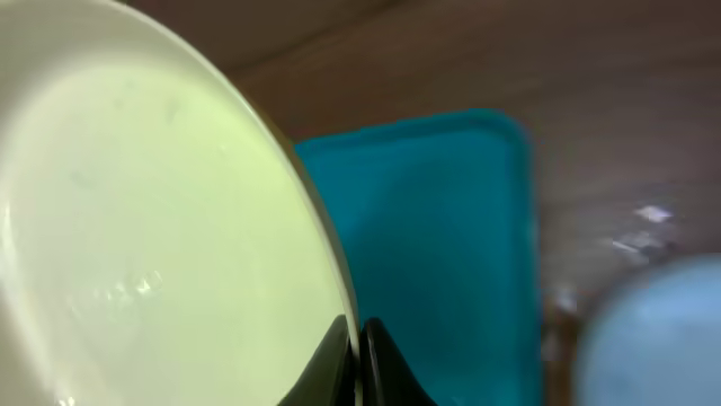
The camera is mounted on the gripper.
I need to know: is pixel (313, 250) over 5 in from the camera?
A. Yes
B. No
B. No
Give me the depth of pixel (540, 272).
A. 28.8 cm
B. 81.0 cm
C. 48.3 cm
A. 28.8 cm
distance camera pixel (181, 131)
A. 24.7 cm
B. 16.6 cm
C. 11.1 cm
C. 11.1 cm
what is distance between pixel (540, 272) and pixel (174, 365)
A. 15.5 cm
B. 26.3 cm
B. 26.3 cm
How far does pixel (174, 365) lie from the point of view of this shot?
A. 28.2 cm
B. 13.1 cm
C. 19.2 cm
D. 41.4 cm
B. 13.1 cm
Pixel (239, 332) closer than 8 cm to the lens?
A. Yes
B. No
B. No
